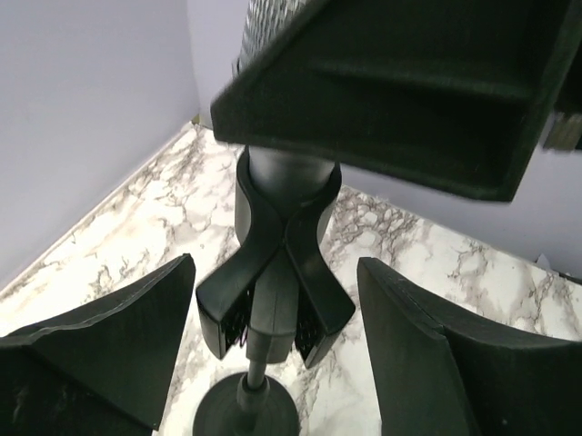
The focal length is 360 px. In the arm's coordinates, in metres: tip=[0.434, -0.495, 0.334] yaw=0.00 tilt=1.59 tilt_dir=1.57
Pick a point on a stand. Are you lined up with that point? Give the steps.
Stand: at (274, 297)
Where the gripper would land if lowered vertically: (278, 267)
Gap right in the picture ~ -0.002 m
Gap up in the picture ~ -0.023 m
Picture right, in the arm's axes = (cos(yaw), sin(yaw)) = (cos(0.00), sin(0.00)) = (1.000, 0.000)
Picture up, in the arm's axes = (-sin(yaw), cos(yaw)) = (0.000, 1.000)
Move = gap right * picture right + gap up * picture up = -0.002 * (1.000, 0.000) + (-0.023) * (0.000, 1.000) = (-0.002, -0.023) m
Target = tip + move = (0.434, -0.495) + (-0.002, -0.023) = (0.432, -0.518) m
Distance to move = sqrt((-0.002)**2 + (-0.023)**2) = 0.023 m
Lined up (within 0.02 m)? 0.023 >= 0.02, so no
